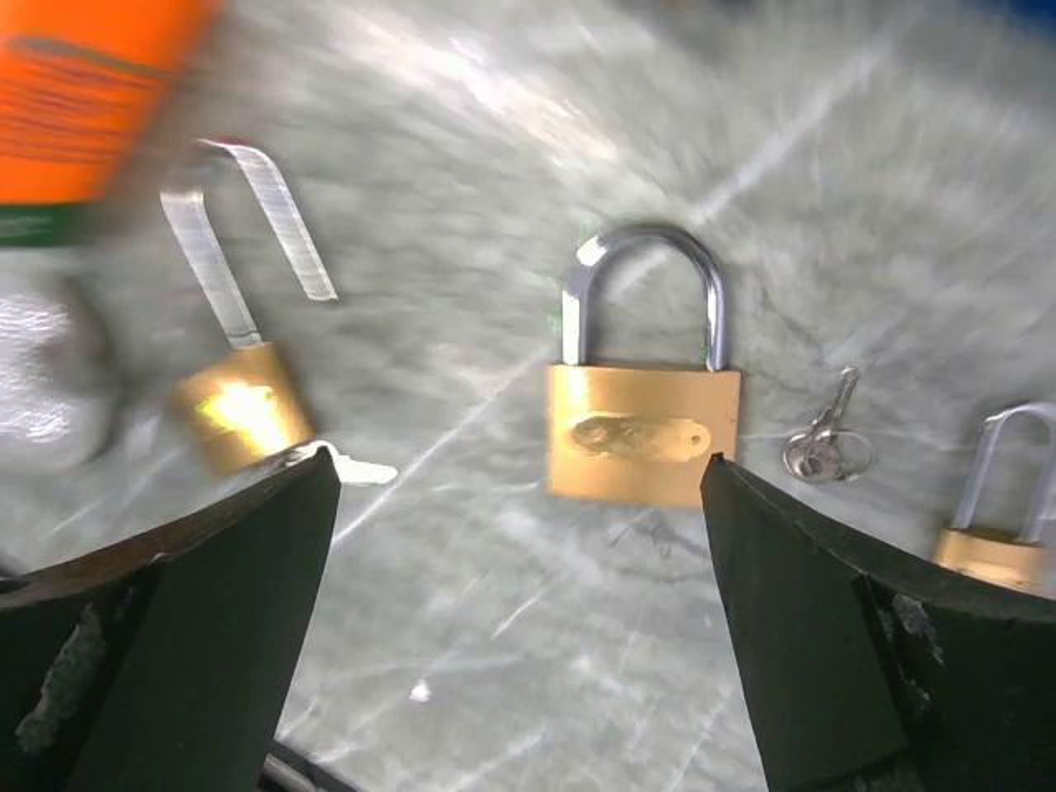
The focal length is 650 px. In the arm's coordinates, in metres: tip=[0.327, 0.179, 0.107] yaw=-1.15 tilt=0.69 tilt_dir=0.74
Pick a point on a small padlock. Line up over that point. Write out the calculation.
Small padlock: at (1007, 560)
Spot straight below the gripper: (591, 390)
Gap right in the picture ≈ 0.141 m
Gap up in the picture ≈ -0.051 m
Picture right, in the arm's axes = (cos(yaw), sin(yaw)) = (cos(-1.15), sin(-1.15)) = (0.408, -0.913)
Picture up, in the arm's axes = (-sin(yaw), cos(yaw)) = (0.913, 0.408)
Move = gap right × picture right + gap up × picture up = 0.141 × (0.408, -0.913) + (-0.051) × (0.913, 0.408) = (0.011, -0.150) m
New position = tip + move = (0.327, 0.179) + (0.011, -0.150) = (0.338, 0.029) m
Length of the move = √(0.011² + (-0.150)²) = 0.150 m
Lined up already (within 0.02 m)? 0.150 ≥ 0.02, so no
